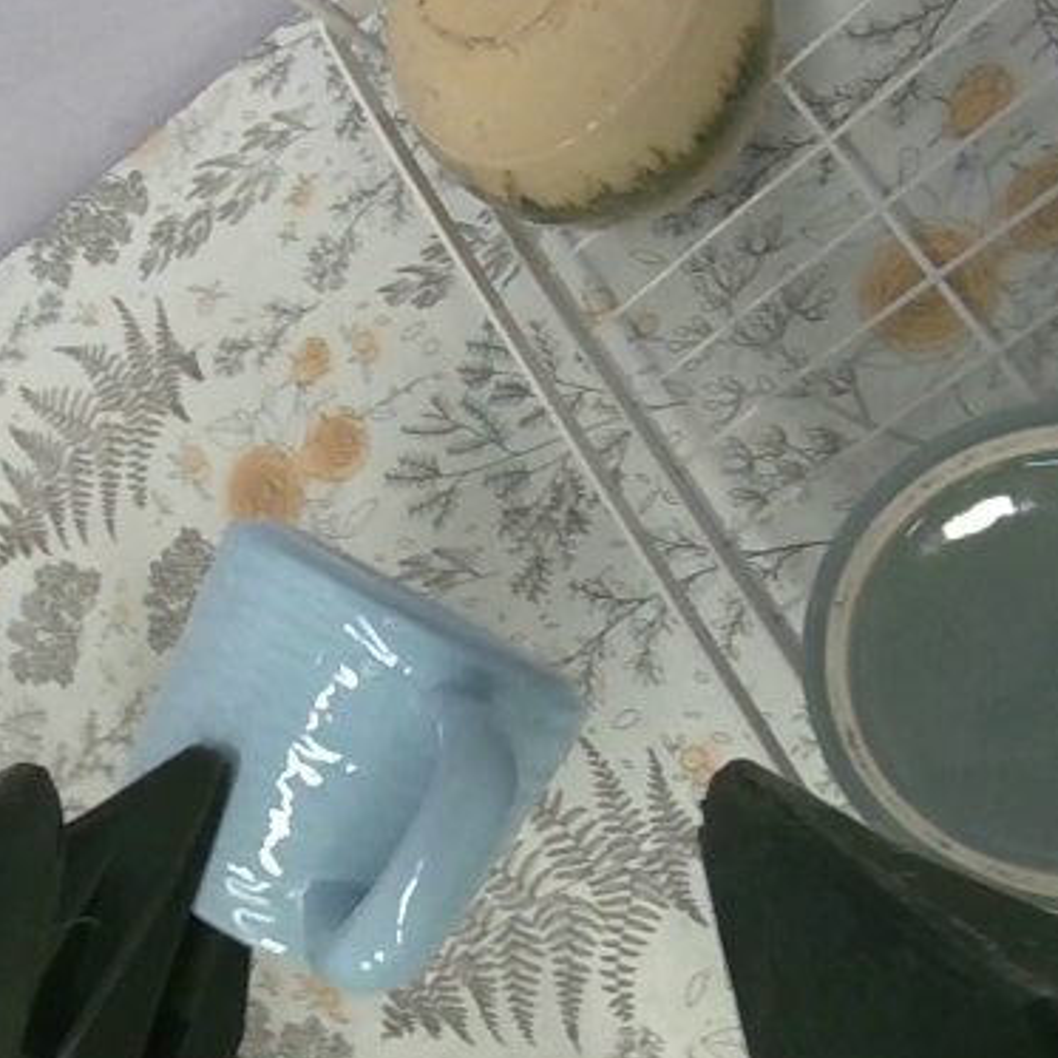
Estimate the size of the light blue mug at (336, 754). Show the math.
True size ≈ 8.4 cm
Opposite edges: (240, 938), (419, 599)
Size in pixels = √((419 − 240)² + (938 − 599)²) = 383 px
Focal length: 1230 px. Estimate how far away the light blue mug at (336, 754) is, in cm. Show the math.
Distance = focal length × true size ÷ size in pixels = 1230 × 8.4 ÷ 383 = 27.0 cm
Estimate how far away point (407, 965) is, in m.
0.242
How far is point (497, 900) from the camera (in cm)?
44.8
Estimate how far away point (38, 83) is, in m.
0.512
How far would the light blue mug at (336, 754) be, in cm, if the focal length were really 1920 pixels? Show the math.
Distance = focal length × true size ÷ size in pixels = 1920 × 8.4 ÷ 383 = 42.1 cm
